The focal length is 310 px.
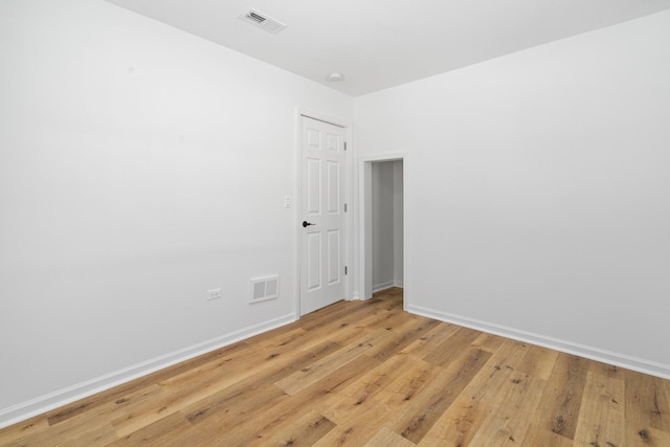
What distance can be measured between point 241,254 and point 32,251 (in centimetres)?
146

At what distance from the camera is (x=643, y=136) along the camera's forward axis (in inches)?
95.0

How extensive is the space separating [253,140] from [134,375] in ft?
7.32

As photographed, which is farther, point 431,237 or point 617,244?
point 431,237

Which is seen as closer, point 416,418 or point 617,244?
point 416,418

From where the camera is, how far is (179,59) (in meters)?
2.59

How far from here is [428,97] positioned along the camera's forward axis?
3.54 m

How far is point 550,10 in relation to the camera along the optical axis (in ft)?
7.61

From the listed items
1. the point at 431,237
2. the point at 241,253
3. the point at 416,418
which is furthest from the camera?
the point at 431,237

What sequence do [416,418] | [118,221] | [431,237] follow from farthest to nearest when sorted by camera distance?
1. [431,237]
2. [118,221]
3. [416,418]

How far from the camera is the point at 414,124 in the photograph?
367 cm

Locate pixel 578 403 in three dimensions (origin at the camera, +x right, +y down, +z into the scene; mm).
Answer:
(1577, 1166, 2012)

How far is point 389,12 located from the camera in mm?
2344

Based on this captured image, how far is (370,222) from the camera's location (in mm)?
4273

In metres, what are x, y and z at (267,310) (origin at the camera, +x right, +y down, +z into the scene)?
(-0.71, 0.91, 3.25)

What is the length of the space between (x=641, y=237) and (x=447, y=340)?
5.74 feet

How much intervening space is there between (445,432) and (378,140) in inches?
125

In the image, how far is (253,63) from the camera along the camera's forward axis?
10.2 feet

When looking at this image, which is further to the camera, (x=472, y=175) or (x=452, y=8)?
(x=472, y=175)

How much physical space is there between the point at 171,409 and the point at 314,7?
9.62 feet

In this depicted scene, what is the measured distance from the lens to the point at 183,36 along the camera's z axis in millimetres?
2613

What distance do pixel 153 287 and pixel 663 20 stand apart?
4400 millimetres

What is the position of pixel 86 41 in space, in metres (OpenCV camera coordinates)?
(-1.71, -1.25, 2.14)
